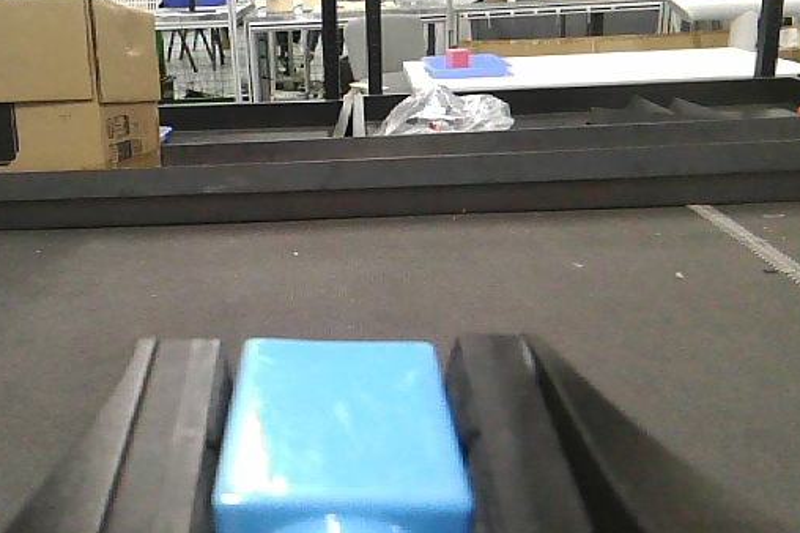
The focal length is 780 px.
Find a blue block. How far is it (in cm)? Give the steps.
Location: (339, 439)
Endpoints: (219, 462), (463, 462)
Size in the image = 463 - 219 = 244 px
Actual size ≈ 2.6 cm
Depth = focal length * actual size / size in the image = 780 * 2.6 / 244 = 8.3 cm
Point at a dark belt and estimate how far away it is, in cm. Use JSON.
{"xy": [21, 289], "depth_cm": 83.6}
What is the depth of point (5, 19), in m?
0.98
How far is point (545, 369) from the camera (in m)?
0.10
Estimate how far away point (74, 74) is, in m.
0.98
